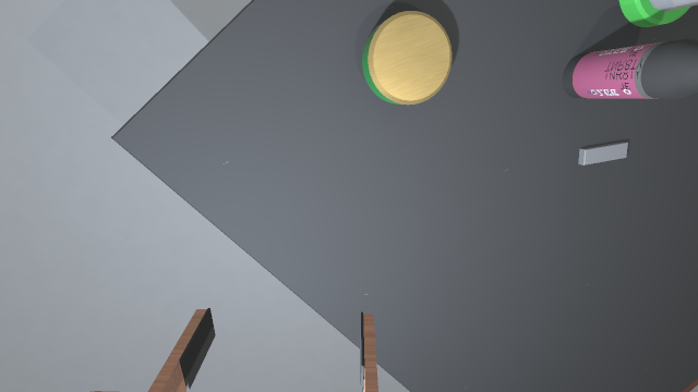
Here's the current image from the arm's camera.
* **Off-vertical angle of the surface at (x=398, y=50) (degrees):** 90
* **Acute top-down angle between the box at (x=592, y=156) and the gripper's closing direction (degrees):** 8
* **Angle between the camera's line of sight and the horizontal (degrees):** 71
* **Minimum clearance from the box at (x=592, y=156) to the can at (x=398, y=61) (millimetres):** 212
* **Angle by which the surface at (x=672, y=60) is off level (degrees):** 69
